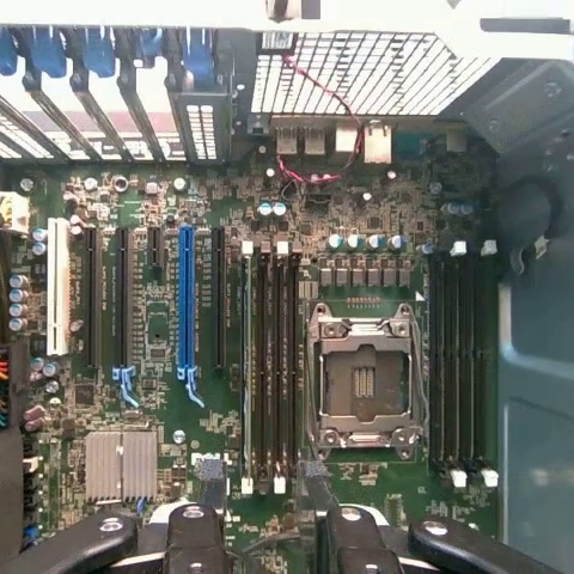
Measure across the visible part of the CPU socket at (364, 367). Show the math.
Real size: about 8.4 cm
Endpoints: (364, 318), (364, 447)
Apparent size = 447 - 318 = 129 px
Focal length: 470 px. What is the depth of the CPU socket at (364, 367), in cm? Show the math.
Depth = focal length * real size / apparent size = 470 * 8.4 / 129 = 30.6 cm
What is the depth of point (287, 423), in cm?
30.7
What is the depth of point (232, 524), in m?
0.307
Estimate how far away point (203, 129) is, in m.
0.248
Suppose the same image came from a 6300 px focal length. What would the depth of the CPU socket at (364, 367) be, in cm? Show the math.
Depth = focal length * real size / apparent size = 6300 * 8.4 / 129 = 410.2 cm
